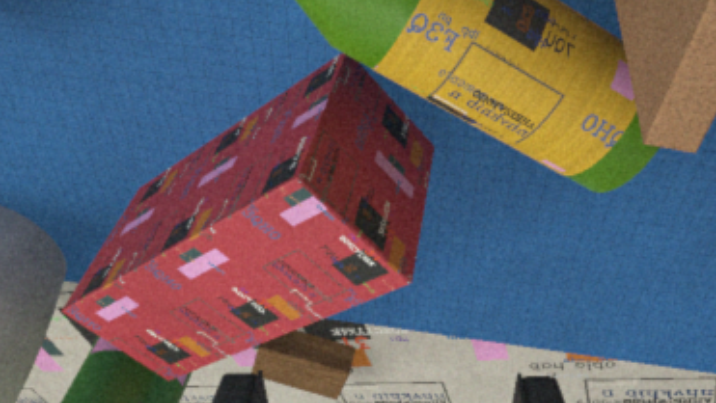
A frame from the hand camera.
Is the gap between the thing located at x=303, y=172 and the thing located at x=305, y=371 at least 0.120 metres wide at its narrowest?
no
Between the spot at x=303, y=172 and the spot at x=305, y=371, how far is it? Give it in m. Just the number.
0.238
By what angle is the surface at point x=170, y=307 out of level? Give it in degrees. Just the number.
0
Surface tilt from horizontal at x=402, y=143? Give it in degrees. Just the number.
90
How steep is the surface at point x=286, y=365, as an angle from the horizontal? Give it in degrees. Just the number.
2
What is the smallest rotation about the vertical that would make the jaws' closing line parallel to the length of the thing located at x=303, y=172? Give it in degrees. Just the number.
39
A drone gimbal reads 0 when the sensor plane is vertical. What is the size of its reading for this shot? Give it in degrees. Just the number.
45
